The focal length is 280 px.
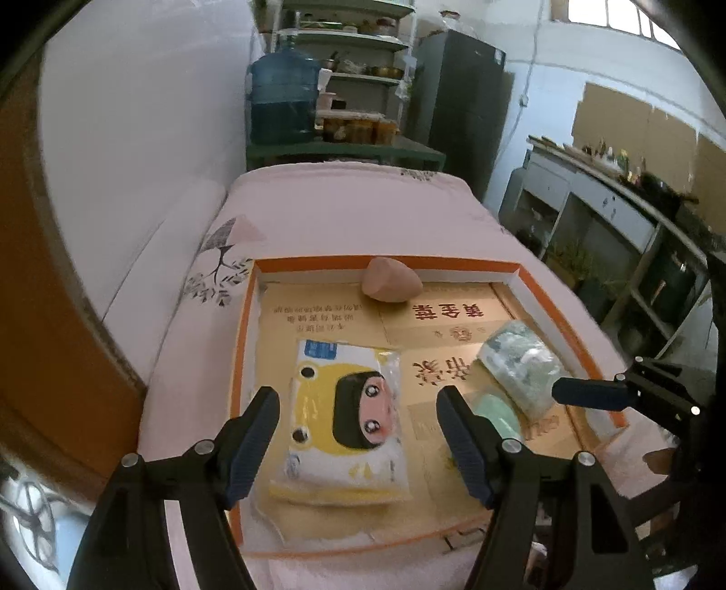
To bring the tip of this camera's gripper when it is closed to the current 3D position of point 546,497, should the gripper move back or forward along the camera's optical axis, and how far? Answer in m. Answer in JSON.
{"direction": "back", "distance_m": 0.073}

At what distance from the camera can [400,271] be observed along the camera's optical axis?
243mm

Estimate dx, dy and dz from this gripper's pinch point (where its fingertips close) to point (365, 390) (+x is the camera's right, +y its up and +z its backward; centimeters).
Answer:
(0.3, -1.2, -4.0)

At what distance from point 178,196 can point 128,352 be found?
0.682 feet

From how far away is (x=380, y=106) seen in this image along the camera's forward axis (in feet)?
6.033

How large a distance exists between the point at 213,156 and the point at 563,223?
1497 millimetres

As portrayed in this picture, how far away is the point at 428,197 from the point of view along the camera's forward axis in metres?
0.501

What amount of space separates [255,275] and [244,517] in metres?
0.192

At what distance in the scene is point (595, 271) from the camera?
1.034 m

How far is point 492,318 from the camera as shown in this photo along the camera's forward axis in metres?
0.261

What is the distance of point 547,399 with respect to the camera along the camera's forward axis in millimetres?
168

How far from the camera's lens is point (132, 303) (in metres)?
0.167

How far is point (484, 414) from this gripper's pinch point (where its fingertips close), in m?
0.079

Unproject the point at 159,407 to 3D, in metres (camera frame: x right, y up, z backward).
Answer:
(-0.149, -0.067, -0.159)

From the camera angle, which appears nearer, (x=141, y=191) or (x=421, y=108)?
(x=141, y=191)

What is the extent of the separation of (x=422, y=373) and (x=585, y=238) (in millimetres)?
1648

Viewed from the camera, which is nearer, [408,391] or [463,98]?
[408,391]

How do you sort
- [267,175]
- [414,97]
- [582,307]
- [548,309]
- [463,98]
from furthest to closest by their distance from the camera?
1. [414,97]
2. [463,98]
3. [267,175]
4. [582,307]
5. [548,309]

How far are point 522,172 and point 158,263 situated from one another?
1801 mm

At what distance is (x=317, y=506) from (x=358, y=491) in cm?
2.7

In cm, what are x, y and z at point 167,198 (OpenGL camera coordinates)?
(-21.1, 13.0, -23.1)

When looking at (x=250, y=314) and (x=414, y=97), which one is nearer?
(x=250, y=314)

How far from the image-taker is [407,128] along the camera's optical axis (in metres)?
1.928

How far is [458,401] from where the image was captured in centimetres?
9.9

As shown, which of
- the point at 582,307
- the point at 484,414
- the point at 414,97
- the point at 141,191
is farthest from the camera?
the point at 414,97

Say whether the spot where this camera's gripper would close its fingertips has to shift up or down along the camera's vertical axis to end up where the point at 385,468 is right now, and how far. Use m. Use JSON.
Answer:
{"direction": "down", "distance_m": 0.049}

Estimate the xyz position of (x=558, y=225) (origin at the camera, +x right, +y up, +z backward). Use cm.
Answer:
(101.0, 46.4, -109.8)
